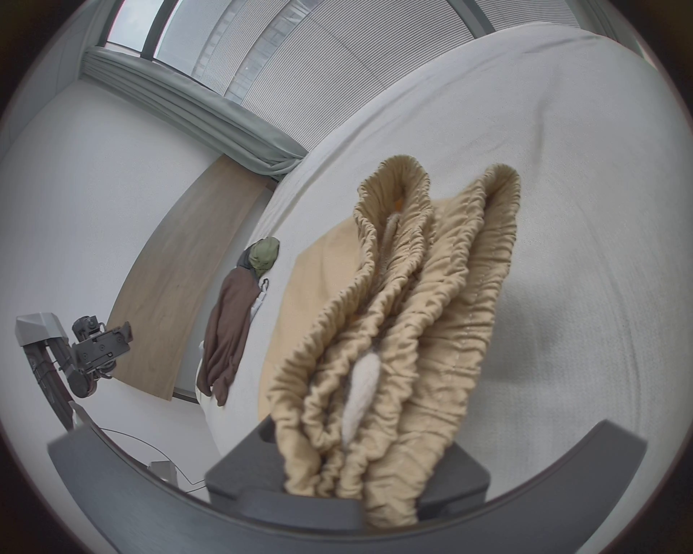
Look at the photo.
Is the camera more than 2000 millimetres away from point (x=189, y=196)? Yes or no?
No
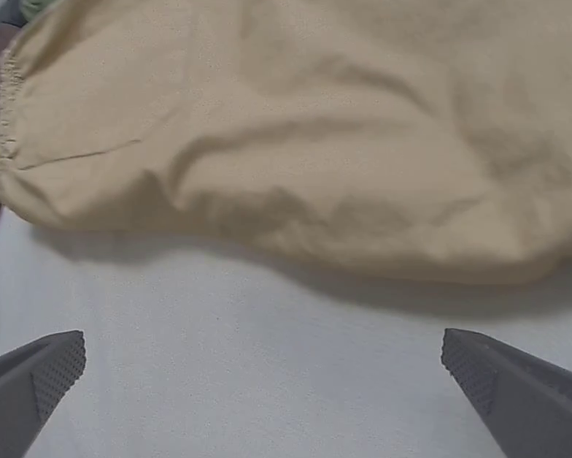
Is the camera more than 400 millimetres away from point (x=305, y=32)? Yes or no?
No
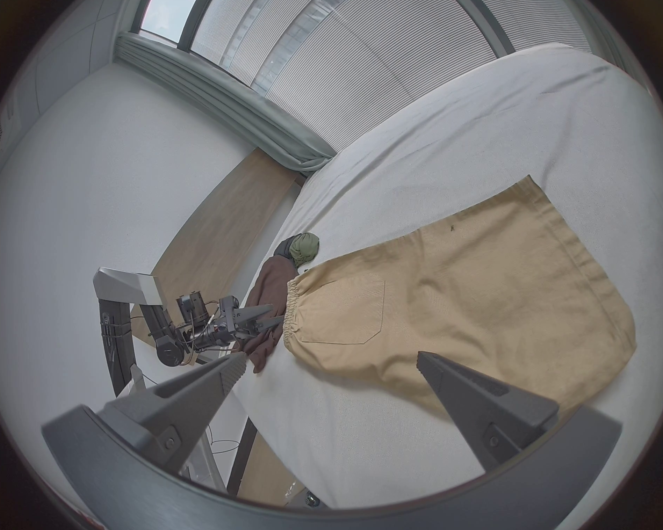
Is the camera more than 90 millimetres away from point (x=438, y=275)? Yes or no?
Yes
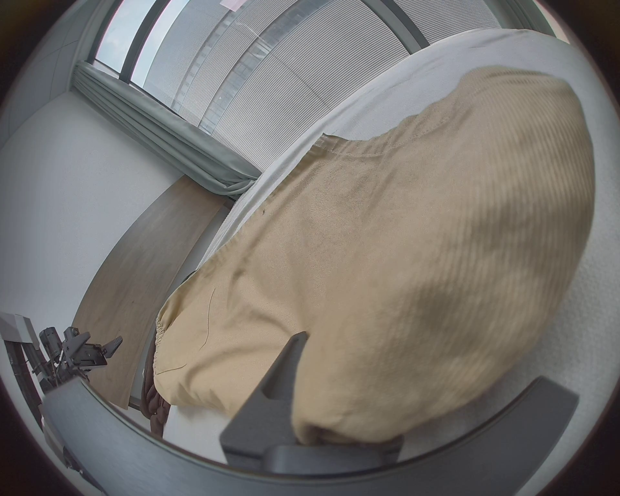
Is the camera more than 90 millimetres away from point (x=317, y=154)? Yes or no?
Yes
